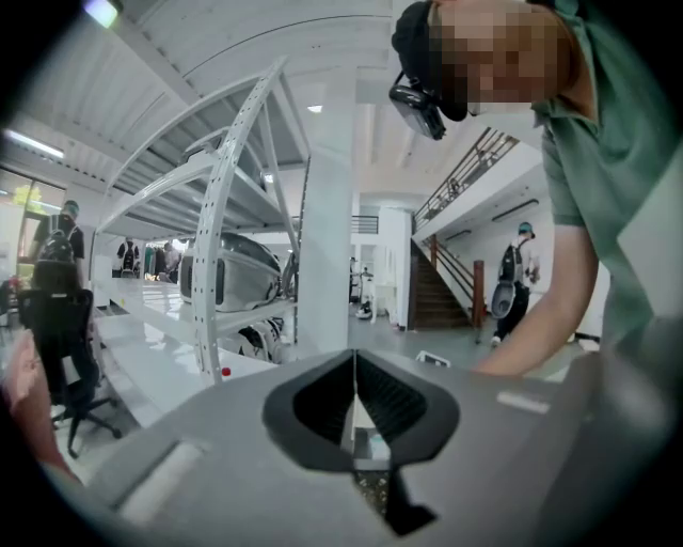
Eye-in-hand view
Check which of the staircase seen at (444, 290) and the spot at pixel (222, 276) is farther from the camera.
The staircase seen at (444, 290)
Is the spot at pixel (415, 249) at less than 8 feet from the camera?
Nope
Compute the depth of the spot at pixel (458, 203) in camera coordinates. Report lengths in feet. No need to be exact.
10 feet
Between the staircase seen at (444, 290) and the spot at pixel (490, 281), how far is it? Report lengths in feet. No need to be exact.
4 feet
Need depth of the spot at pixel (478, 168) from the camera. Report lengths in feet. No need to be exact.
8 feet
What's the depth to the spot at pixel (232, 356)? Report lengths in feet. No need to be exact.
3 feet
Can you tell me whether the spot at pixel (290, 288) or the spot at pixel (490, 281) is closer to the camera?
The spot at pixel (290, 288)
